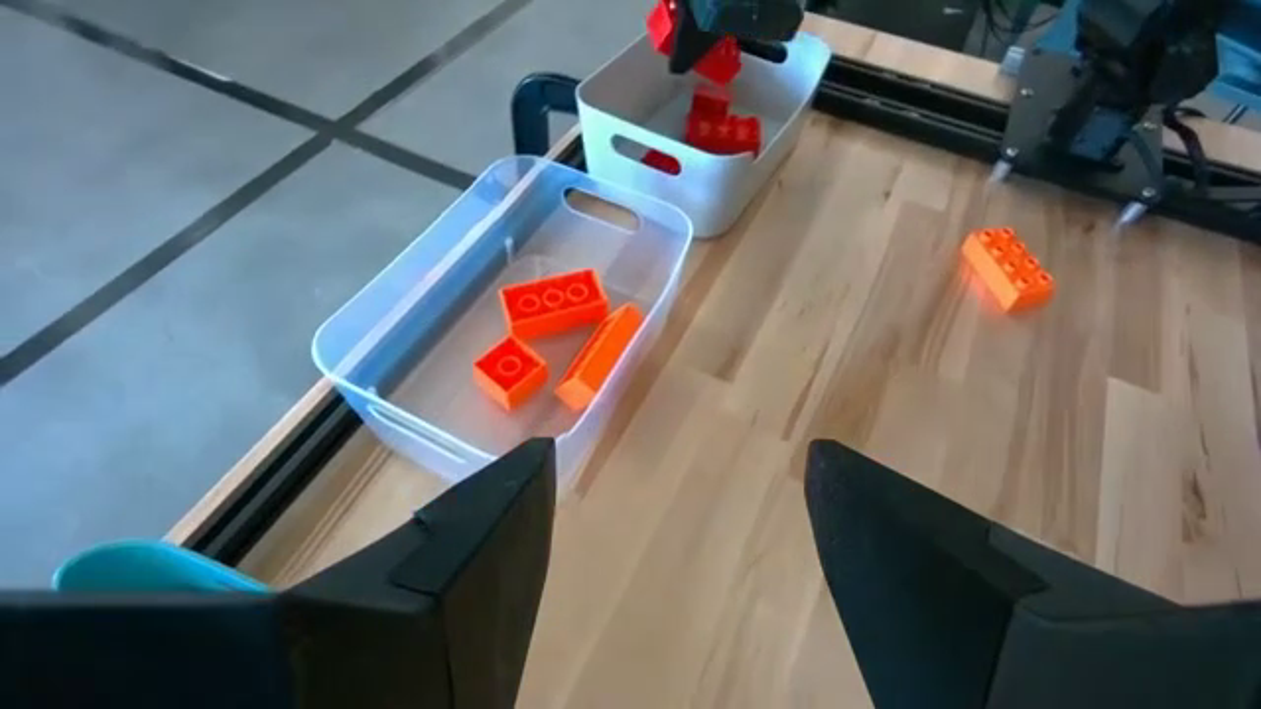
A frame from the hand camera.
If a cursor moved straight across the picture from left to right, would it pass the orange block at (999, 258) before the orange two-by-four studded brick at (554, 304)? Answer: No.
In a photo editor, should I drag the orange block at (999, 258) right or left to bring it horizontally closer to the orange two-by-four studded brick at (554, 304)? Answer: Left.
